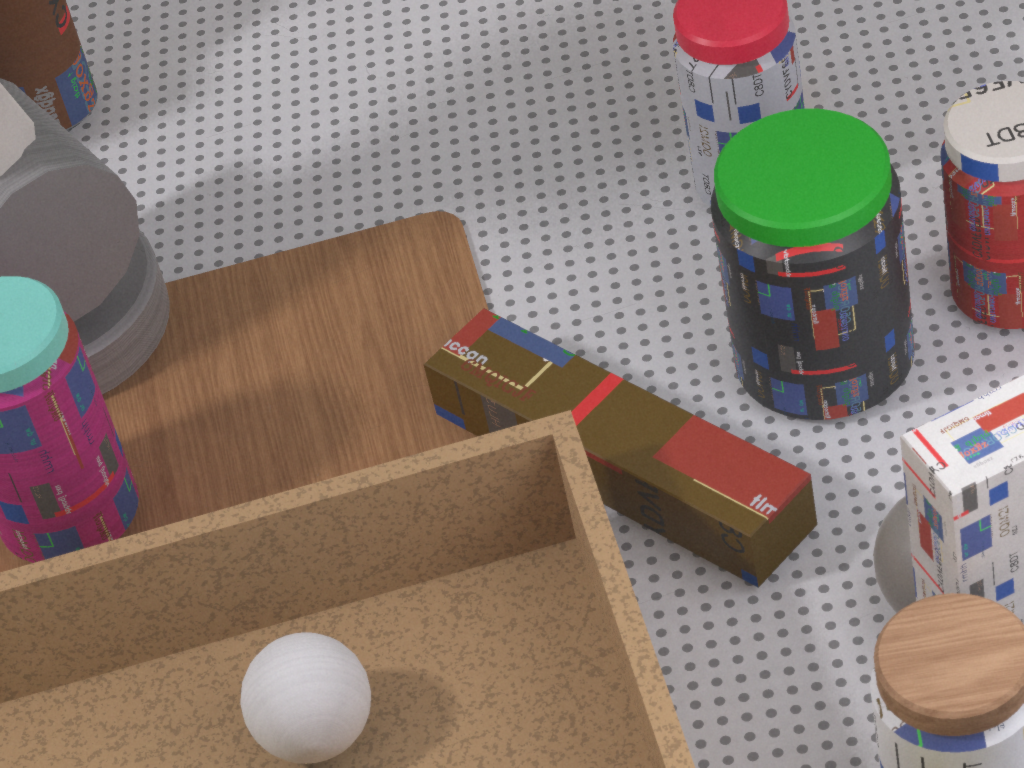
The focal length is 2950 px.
1. If I'm looking through this camera, how far away is the box at <631, 446>?
Around 1.35 m
2. Tell me how far into the scene the ball at <305, 698> sits, measured from the camera.
Around 1.26 m
3. Tell me the distance from the camera to the jar at <813, 263>.
Around 1.31 m
4. In terms of distance from the camera, does point <574, 389> exceed point <915, 667>? Reply YES or NO.
YES
5. need distance the ball at <305, 698> to the jar at <813, 263>
Around 0.30 m
6. Point <912, 731> — depth?
Around 1.14 m
7. So which is further, point <685, 188> or point <278, 652>?
Point <685, 188>
8. From where this photo was taken, how far away is point <224, 697>?
Around 1.33 m
